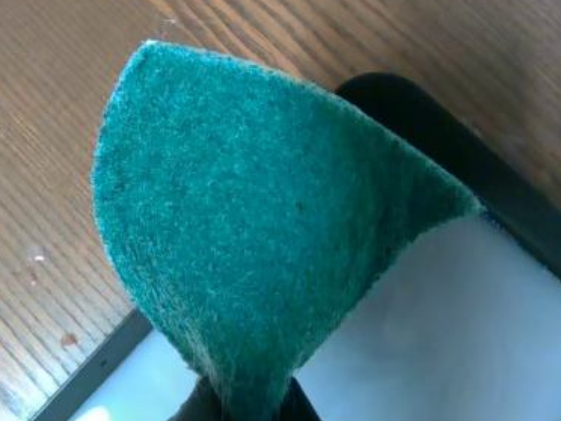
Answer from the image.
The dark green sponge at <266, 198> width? about 5.9 centimeters
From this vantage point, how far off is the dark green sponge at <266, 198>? about 8.3 centimeters
